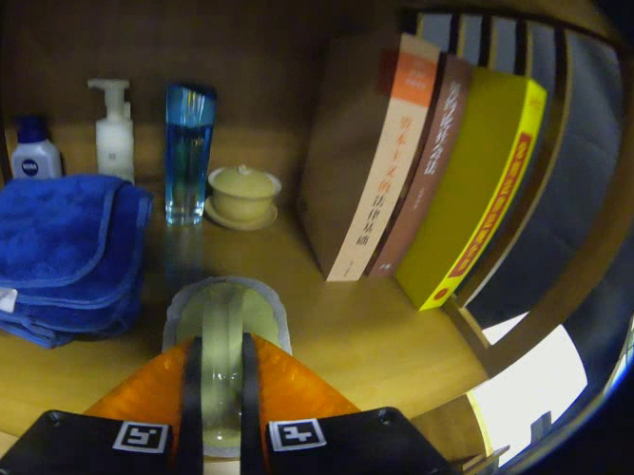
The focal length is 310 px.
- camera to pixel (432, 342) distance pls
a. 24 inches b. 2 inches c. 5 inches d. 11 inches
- d
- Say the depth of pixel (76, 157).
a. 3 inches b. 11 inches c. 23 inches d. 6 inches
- b
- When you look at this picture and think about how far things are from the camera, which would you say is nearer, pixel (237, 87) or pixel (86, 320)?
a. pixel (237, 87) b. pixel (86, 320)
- b
